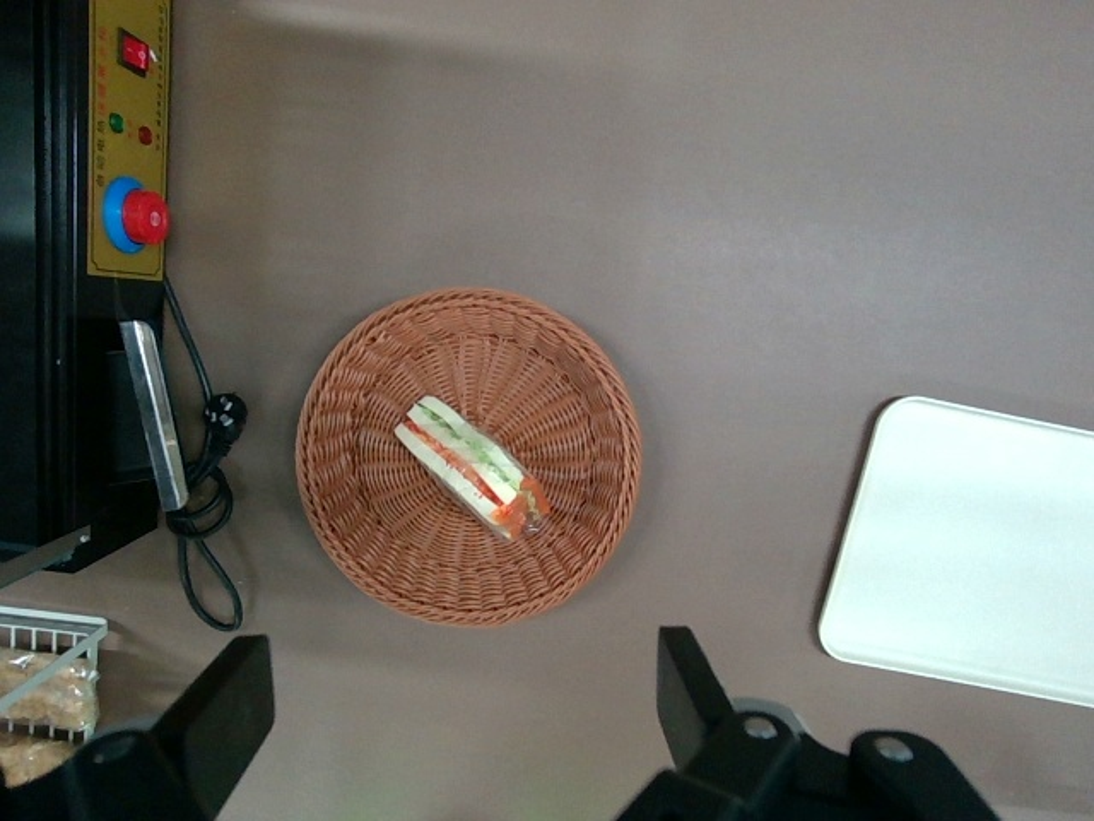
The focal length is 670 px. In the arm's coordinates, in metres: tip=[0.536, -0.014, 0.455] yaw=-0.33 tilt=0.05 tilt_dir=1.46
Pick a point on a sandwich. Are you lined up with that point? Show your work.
Sandwich: pixel (470, 467)
Where the gripper would land: (540, 419)
Offset right in the picture ≈ -0.054 m
Offset up in the picture ≈ -0.027 m
Picture right, in the arm's axes = (cos(yaw), sin(yaw)) = (cos(-0.33), sin(-0.33)) = (0.946, -0.324)
Picture up, in the arm's axes = (-sin(yaw), cos(yaw)) = (0.324, 0.946)
Move = offset right × picture right + offset up × picture up = -0.054 × (0.946, -0.324) + (-0.027) × (0.324, 0.946) = (-0.060, -0.008) m
Target = tip + move = (0.536, -0.014) + (-0.060, -0.008) = (0.476, -0.022) m
Distance to move = √((-0.060)² + (-0.008)²) = 0.061 m
Lined up (within 0.02 m)? 0.061 ≥ 0.02, so no
